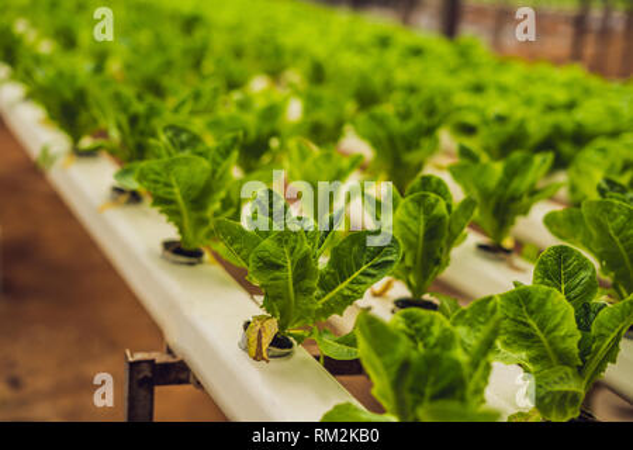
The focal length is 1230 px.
Q1. how far is it the planting hole in pipe at column 275, row 345 to the green lettuce leaf at column 286, row 277
(in meters) Answer in a sentence.
A1. The planting hole in pipe at column 275, row 345 and the green lettuce leaf at column 286, row 277 sit about 0.09 meters from each other.

Q2. Between the yellow wilted leaf at column 260, row 336 and the point at column 259, row 121, which is nearer the lens? Answer in a sentence.
A2. Of the point at column 259, row 121 and the yellow wilted leaf at column 260, row 336, the camera is closer to the yellow wilted leaf at column 260, row 336.

Q3. Checking: how far is the planting hole in pipe at column 275, row 345 from my camera right now? (in meters) Answer in a sentence.
A3. From the lens, the planting hole in pipe at column 275, row 345 is about 1.21 meters away.

Q4. Work out how far the lettuce plant at column 305, row 277 is from the camera's viewpoint. (in meters) Answer in a sentence.
A4. The lettuce plant at column 305, row 277 is at a depth of 1.17 meters.

Q5. Give an estimate of the distance between the lettuce plant at column 305, row 277 and the metal support stand at column 179, row 373. (in meters) Answer in a sentence.
A5. Measured in 3D, the distance from the lettuce plant at column 305, row 277 to the metal support stand at column 179, row 373 is 0.27 meters.

Q6. What's the z-distance of the metal support stand at column 179, row 373 from the camera? (in meters) Answer in a sentence.
A6. The depth of the metal support stand at column 179, row 373 is 1.37 meters.

